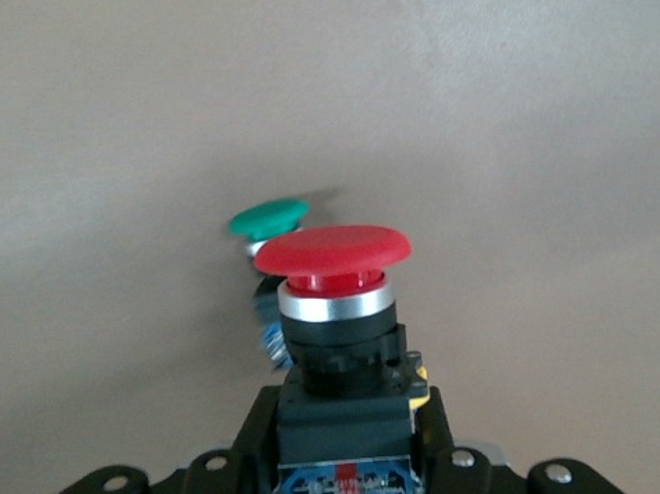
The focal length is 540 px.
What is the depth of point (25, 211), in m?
0.28
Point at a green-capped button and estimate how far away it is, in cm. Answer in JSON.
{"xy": [275, 218], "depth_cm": 25.0}
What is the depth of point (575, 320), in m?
0.30
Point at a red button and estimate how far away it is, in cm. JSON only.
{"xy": [328, 263], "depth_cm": 12.5}
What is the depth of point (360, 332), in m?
0.13
